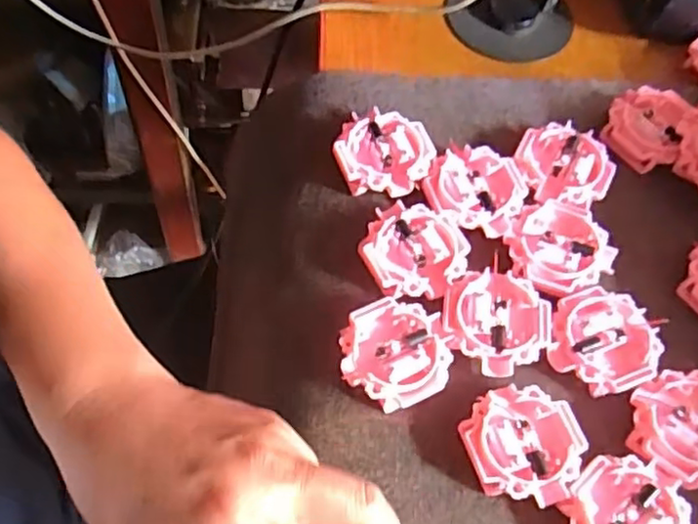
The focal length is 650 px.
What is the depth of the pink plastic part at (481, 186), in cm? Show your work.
Edges: (434, 159), (518, 215)
True span ≈ 5.5 cm
Span in the image = √((518 - 434)² + (215 - 159)²) = 101 px
Distance = focal length × true span / span in the image = 650 × 5.5 / 101 = 35.4 cm
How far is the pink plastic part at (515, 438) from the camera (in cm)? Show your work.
Edges: (463, 446), (588, 446)
True span ≈ 5.9 cm
Span in the image = 588 - 463 = 125 px
Distance = focal length × true span / span in the image = 650 × 5.9 / 125 = 30.7 cm
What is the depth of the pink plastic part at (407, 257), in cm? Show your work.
Edges: (358, 250), (470, 250)
True span ≈ 5.9 cm
Span in the image = 470 - 358 = 112 px
Distance = focal length × true span / span in the image = 650 × 5.9 / 112 = 34.2 cm
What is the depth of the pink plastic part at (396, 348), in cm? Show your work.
Edges: (390, 296), (390, 413)
True span ≈ 5.8 cm
Span in the image = 413 - 296 = 117 px
Distance = focal length × true span / span in the image = 650 × 5.8 / 117 = 32.2 cm
